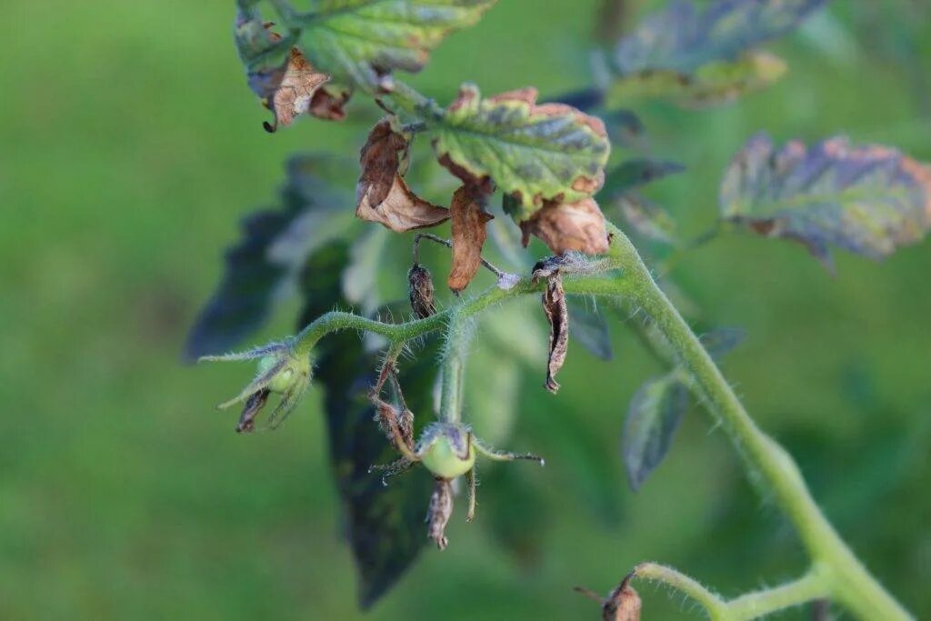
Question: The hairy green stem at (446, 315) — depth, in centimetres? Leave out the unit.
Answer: 21.0

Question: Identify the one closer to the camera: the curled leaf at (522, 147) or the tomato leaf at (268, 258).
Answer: curled leaf

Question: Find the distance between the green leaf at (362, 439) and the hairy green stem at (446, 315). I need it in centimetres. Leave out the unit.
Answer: 4.0

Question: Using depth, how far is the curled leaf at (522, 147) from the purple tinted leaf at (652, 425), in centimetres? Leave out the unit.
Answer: 6.3

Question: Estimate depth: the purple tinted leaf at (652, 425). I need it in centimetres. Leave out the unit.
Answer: 24.1

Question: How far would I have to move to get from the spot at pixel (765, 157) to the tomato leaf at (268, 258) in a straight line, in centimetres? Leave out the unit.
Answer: 7.9

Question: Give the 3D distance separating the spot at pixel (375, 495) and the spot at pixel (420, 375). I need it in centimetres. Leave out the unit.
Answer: 1.8

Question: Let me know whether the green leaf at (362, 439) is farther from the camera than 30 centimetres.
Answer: no

